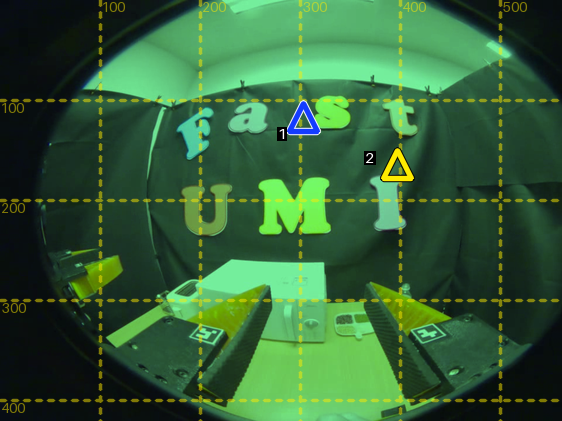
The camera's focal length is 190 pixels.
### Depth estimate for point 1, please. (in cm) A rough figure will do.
86 centimeters

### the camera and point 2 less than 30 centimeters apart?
no

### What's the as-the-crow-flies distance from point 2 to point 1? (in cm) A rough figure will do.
56 centimeters

